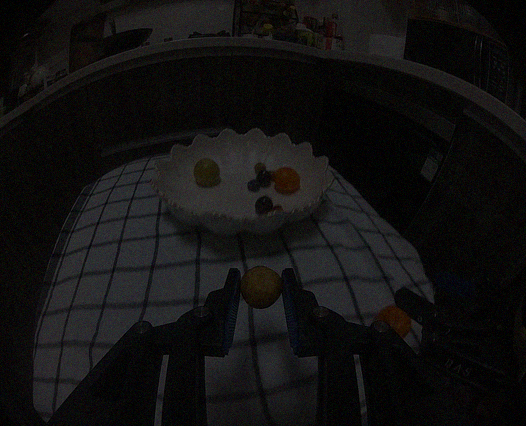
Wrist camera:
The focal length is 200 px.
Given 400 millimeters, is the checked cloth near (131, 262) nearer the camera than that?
yes
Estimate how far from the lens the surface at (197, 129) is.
The camera is 729 millimeters from the surface at (197, 129).
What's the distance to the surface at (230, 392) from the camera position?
Roughly 133 millimeters.
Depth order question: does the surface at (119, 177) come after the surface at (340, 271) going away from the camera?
yes
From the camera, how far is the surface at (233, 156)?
Approximately 402 millimeters.
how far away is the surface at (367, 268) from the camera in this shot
I'd say 241 millimeters.
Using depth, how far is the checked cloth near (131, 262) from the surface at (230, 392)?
About 200 millimeters apart.
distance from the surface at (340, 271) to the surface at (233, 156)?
Approximately 303 millimeters.
